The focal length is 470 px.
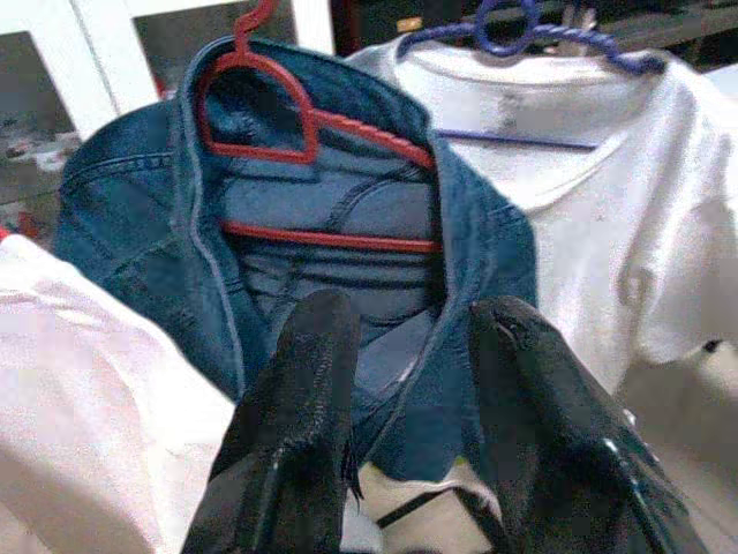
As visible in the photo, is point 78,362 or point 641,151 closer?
point 78,362

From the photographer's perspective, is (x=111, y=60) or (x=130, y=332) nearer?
(x=130, y=332)

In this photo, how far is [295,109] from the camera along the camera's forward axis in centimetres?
26.5

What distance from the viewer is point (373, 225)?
284 millimetres

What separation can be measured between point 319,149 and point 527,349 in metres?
0.228

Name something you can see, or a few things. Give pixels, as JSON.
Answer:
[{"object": "red hanger", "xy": [294, 127]}]

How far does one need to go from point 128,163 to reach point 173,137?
0.049m

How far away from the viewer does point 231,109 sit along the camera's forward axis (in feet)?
0.890

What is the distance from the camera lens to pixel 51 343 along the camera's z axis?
0.208 meters

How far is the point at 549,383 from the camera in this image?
0.067 meters

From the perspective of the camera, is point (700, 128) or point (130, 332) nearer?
point (130, 332)

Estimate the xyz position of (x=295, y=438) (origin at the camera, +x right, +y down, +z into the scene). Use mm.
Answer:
(-10, 21, 61)

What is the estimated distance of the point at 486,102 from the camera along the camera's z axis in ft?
1.173

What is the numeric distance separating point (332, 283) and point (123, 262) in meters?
0.127

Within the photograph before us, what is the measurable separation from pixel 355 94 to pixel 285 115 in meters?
0.044

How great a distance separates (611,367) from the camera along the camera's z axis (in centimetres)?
45.9

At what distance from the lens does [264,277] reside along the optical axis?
0.996ft

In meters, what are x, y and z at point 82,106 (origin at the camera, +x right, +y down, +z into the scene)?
(-0.404, -0.236, 0.649)
